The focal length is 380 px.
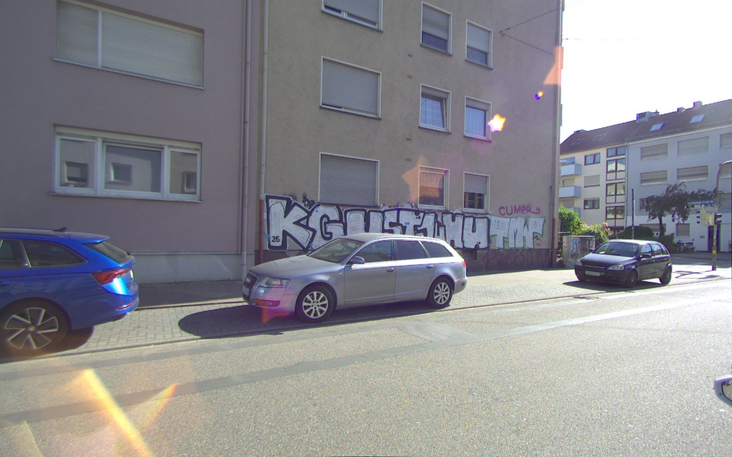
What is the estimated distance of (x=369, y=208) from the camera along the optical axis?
39.5 feet

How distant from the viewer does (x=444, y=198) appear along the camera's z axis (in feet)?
45.2

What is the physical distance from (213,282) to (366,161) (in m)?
5.79

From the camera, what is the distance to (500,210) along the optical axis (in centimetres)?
1515

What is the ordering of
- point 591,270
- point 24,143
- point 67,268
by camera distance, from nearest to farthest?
point 67,268 < point 24,143 < point 591,270

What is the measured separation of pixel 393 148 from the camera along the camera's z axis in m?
12.5

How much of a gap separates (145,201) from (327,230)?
4.84m

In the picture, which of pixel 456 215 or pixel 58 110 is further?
pixel 456 215

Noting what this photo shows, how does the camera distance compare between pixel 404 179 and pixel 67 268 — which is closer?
pixel 67 268

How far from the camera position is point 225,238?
385 inches

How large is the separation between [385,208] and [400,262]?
17.1ft

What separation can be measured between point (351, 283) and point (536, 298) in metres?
5.01

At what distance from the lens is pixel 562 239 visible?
56.6 ft

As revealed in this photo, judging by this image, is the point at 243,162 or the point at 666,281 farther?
the point at 666,281

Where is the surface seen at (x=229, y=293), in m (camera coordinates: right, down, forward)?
(-2.99, 1.29, 8.07)

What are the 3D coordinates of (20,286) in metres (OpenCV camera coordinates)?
(-4.17, 0.64, 4.50)

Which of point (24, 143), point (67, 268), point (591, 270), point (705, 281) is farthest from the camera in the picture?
point (705, 281)

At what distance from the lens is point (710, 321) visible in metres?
6.78

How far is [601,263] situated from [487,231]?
162 inches

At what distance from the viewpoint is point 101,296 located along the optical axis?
493 cm

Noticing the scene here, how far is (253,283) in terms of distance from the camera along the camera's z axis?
623 cm

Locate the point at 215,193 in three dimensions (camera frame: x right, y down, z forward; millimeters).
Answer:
(-3915, -926, 9623)

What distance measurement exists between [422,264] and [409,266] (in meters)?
0.41
